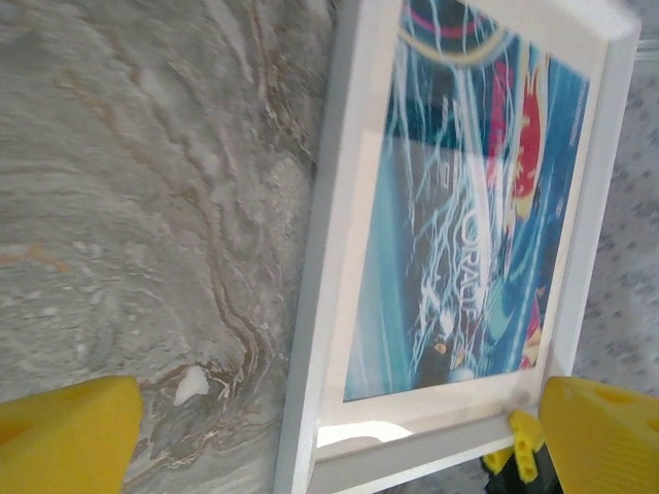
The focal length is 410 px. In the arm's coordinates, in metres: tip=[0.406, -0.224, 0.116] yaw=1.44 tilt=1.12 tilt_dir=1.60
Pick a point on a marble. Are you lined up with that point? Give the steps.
Marble: pixel (155, 206)
Where the gripper would land if lowered straight down: (77, 312)
Gap right in the image ~ 0.036 m
Gap up in the image ~ 0.031 m
Image right, in the arm's axes = (cos(yaw), sin(yaw)) = (cos(1.44), sin(1.44)) = (0.130, 0.991)
Image up, in the arm's axes = (-sin(yaw), cos(yaw)) = (-0.991, 0.130)
Move = gap right * image right + gap up * image up = 0.036 * (0.130, 0.991) + 0.031 * (-0.991, 0.130) = (-0.026, 0.040) m
Target = tip + move = (0.406, -0.224) + (-0.026, 0.040) = (0.380, -0.184) m
Length of the move = sqrt((-0.026)**2 + 0.040**2) = 0.048 m
Lined up (within 0.02 m)? 0.048 >= 0.02, so no
